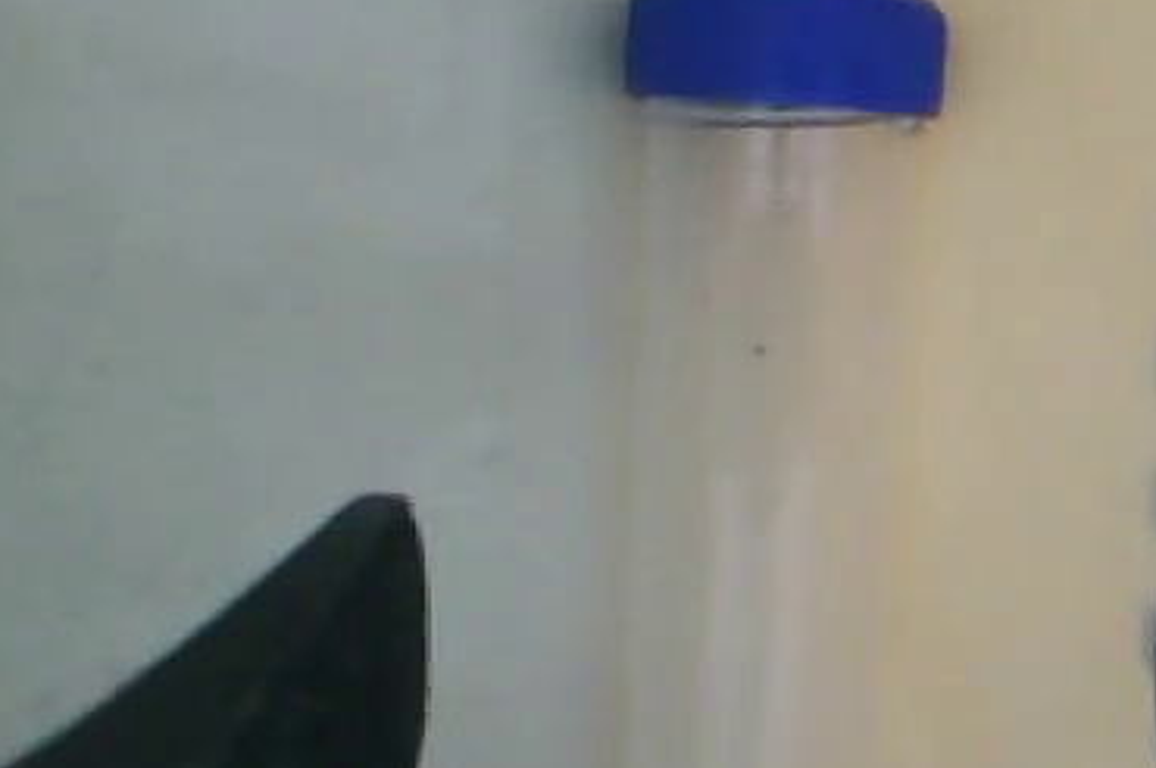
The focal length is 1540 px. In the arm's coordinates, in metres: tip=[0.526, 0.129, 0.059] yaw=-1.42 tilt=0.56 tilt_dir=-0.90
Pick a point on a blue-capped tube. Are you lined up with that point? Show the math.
Blue-capped tube: pixel (770, 454)
Where the gripper would land: (531, 428)
Error right in the image: about 0.030 m
Error up in the image: about -0.006 m
Image right, in the arm's axes = (cos(yaw), sin(yaw)) = (cos(-1.42), sin(-1.42)) = (0.150, -0.989)
Image up, in the arm's axes = (-sin(yaw), cos(yaw)) = (0.989, 0.150)
Move = error right * image right + error up * image up = 0.030 * (0.150, -0.989) + (-0.006) * (0.989, 0.150) = (-0.001, -0.031) m
New position = tip + move = (0.526, 0.129) + (-0.001, -0.031) = (0.525, 0.098) m
Length of the move = sqrt((-0.001)^2 + (-0.031)^2) = 0.031 m
Lined up (within 0.02 m)? 0.031 >= 0.02, so no
